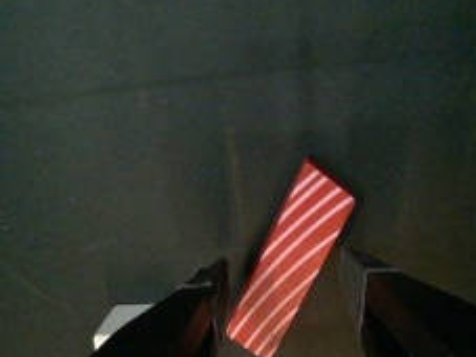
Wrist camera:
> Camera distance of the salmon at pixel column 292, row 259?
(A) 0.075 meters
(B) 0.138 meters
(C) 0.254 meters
(B)
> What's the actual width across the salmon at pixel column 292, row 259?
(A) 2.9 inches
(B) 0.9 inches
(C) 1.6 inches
(B)
